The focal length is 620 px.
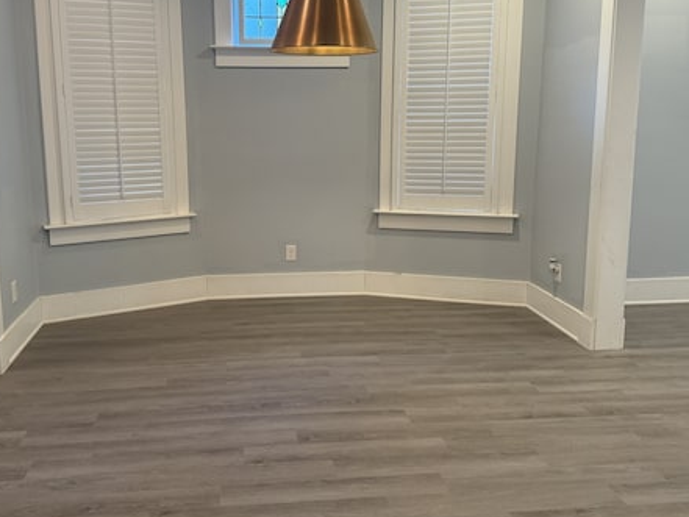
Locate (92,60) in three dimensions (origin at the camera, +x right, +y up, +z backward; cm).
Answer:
(-169, 133, -395)

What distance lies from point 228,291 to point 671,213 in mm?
3339

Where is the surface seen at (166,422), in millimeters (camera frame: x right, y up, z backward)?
(-842, -769, -2912)

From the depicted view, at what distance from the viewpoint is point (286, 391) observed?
326 cm

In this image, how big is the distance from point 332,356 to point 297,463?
1142mm

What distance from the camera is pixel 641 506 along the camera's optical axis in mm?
2424

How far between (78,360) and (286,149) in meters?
2.08

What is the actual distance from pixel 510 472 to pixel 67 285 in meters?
3.12

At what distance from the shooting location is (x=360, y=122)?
461 centimetres

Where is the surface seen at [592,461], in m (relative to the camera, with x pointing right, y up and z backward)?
(1.02, -0.84, -2.71)

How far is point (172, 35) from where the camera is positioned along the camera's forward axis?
417cm

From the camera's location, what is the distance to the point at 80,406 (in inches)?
119

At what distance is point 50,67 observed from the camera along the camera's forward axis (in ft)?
12.6

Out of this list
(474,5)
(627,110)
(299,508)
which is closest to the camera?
(299,508)

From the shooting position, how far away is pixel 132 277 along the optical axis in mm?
4430

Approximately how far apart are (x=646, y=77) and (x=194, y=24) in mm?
3223

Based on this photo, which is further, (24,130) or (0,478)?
(24,130)

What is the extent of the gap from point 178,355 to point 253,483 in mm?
1408

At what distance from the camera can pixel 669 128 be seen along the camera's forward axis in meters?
4.55

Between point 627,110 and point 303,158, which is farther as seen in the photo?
point 303,158

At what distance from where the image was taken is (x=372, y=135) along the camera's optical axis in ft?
15.2

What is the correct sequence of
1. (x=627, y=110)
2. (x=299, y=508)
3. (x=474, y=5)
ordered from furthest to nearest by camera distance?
(x=474, y=5)
(x=627, y=110)
(x=299, y=508)

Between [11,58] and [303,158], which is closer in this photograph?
[11,58]
